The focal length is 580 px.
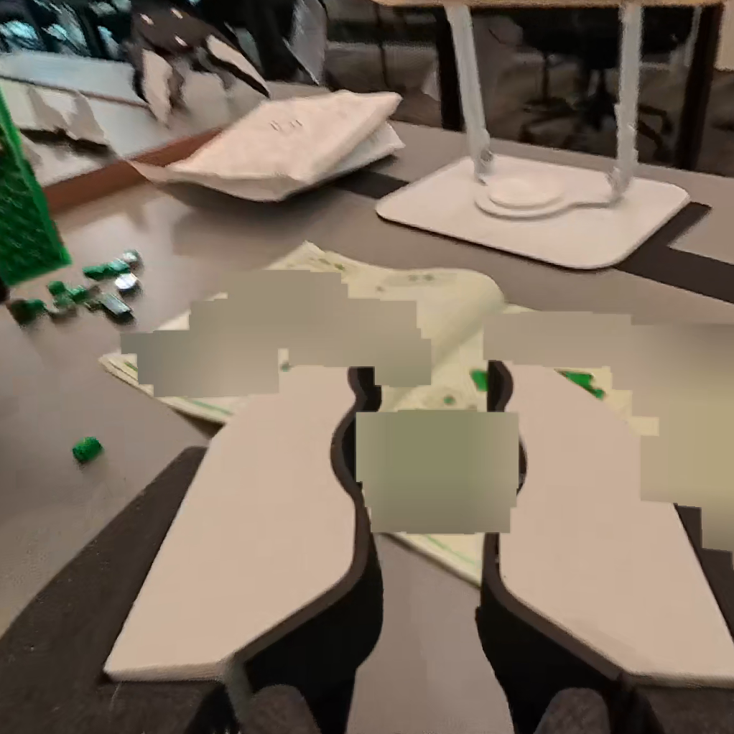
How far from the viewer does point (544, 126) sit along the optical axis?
272.8 cm

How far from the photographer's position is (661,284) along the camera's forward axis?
1.167 feet

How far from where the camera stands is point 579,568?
70 millimetres

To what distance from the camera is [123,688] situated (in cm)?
6.3

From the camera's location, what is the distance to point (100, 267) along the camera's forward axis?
48.7 cm

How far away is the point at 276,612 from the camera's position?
68 mm

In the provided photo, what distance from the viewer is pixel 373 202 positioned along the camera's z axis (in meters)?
0.541

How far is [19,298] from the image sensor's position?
1.589 ft

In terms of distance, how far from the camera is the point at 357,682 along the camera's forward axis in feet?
0.636
